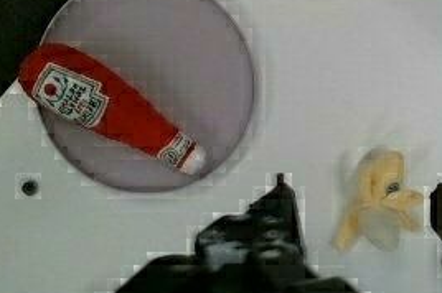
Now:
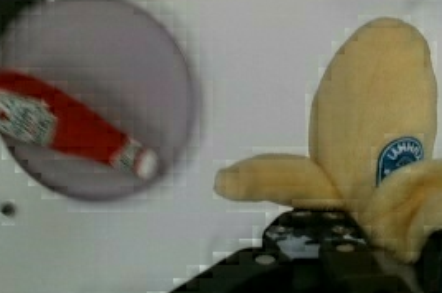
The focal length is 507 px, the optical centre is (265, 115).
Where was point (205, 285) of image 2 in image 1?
on the gripper
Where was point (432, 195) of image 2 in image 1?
moved
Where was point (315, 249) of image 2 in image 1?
on the gripper
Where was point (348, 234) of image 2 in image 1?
on the gripper
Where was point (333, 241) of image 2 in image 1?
on the gripper
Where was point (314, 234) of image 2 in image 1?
on the gripper
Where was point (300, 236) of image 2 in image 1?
on the gripper
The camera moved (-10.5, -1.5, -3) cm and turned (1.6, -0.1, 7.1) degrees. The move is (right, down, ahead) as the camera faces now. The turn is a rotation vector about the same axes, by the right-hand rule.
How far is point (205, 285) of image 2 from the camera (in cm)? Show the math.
In image 1: it moves with the camera, so can't triangulate
Depth ≈ 9.9 cm
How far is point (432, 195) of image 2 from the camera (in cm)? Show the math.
In image 1: it moved, so can't triangulate
Depth ≈ 14.2 cm
